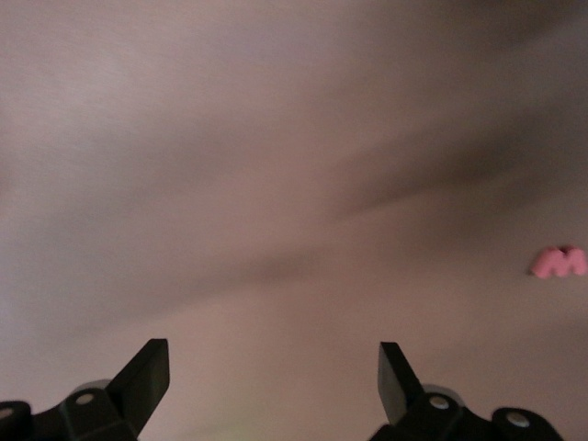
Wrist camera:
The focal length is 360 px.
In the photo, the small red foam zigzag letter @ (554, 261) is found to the right of the gripper.
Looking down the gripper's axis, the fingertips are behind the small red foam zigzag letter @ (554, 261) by 11 cm.
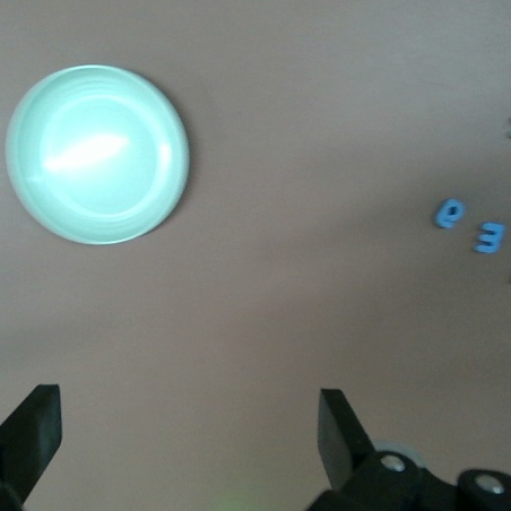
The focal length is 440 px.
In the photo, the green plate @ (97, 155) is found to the left of the gripper.
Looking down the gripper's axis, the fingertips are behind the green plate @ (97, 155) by 36 cm.
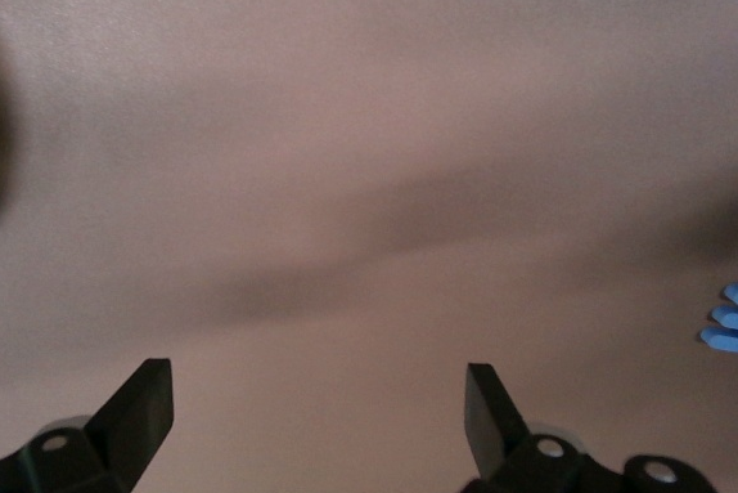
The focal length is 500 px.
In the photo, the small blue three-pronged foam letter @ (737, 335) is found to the right of the gripper.
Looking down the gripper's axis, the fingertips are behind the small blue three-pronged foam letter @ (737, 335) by 10 cm.
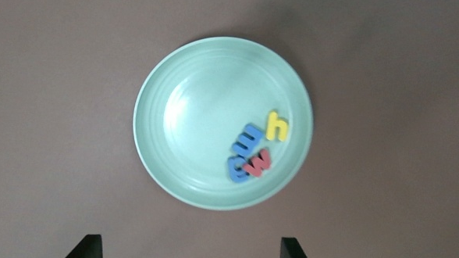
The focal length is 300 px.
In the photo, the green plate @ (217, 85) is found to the right of the gripper.
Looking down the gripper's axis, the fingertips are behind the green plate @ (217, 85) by 19 cm.
